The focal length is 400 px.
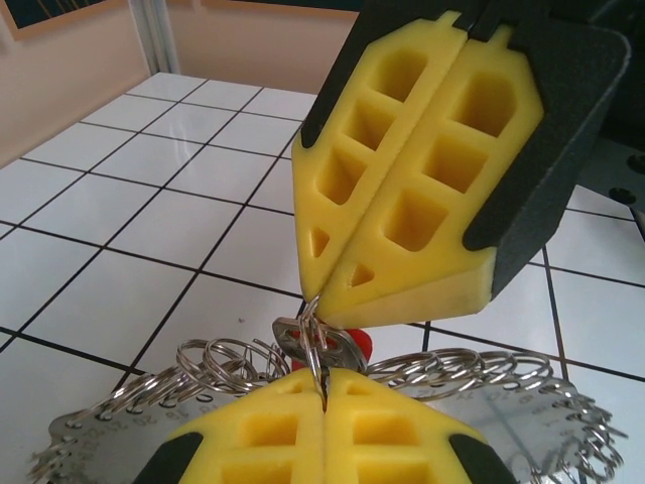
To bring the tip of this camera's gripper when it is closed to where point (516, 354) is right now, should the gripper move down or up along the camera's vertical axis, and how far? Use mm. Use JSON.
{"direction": "down", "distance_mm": 45}

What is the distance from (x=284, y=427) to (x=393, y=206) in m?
0.046

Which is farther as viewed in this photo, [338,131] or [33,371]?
[33,371]

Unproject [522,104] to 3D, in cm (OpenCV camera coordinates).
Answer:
(3.4, -2.4, 6.7)

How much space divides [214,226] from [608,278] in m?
0.371

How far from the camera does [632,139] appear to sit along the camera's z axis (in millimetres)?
94

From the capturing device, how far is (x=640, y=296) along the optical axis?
0.340 m

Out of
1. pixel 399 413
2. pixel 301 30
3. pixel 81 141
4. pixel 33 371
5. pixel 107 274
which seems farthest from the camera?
pixel 301 30

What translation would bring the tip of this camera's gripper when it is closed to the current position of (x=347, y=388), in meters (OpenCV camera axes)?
(0.004, -0.004, -0.012)

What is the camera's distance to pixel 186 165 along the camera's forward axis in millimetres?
476

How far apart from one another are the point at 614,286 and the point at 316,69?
0.525 metres

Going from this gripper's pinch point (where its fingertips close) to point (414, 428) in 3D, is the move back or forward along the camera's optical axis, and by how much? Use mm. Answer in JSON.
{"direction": "back", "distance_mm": 27}

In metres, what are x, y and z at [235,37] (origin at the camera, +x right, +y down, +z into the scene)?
(-0.144, -0.348, 0.669)

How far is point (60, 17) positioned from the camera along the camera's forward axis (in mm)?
537

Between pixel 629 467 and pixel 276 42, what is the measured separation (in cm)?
67.5

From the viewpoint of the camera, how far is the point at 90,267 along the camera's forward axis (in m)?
0.353

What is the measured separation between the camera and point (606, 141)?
0.097m

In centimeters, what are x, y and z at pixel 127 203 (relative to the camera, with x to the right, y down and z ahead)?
(-20.5, -4.4, 42.1)

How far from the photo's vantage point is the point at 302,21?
622mm

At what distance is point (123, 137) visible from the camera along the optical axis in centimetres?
52.1

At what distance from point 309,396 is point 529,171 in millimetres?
56

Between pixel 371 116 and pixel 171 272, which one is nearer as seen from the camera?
pixel 371 116

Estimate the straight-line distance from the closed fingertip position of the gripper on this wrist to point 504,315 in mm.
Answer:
275

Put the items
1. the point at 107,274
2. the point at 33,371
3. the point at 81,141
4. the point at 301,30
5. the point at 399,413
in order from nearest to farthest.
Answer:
the point at 399,413, the point at 33,371, the point at 107,274, the point at 81,141, the point at 301,30

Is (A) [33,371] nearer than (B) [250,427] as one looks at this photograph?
No

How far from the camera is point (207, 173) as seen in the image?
0.464 meters

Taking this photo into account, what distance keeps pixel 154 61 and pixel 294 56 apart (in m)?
0.261
